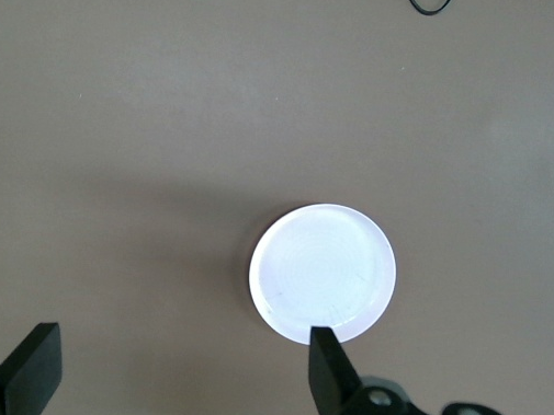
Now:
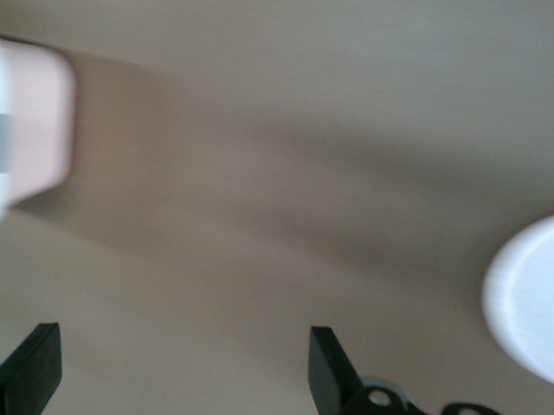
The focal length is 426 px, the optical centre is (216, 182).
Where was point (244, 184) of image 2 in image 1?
[39, 221]
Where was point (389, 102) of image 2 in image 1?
[158, 140]
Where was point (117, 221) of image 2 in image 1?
out of view
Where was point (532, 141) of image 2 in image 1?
[260, 165]
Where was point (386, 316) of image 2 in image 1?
[178, 322]
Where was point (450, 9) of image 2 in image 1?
[193, 68]
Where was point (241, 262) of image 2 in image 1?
[44, 296]
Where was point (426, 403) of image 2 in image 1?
[218, 390]
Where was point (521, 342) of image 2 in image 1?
[274, 318]
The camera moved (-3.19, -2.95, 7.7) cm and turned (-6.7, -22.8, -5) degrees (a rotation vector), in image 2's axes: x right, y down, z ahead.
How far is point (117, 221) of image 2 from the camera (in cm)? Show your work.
In image 1: out of view, so can't triangulate
Depth by eye ≈ 59.7 cm
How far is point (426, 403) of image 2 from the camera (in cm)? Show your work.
In image 1: (218, 390)
Lens distortion: small
Without the rotation = (218, 390) rotated by (6.7, 22.8, 5) degrees = (375, 351)
Shift in y = 351 − 403 = -52 px
Pixels from centre = 351 − 182 = 169 px
Depth = (focal length × move down − pixels from centre × move ahead) ÷ shift = (426 × (-2.95) − 169 × 7.7) ÷ (-52) = (-1256.7 − 1301.3) ÷ (-52) = -2558 ÷ (-52) = 49.2 cm
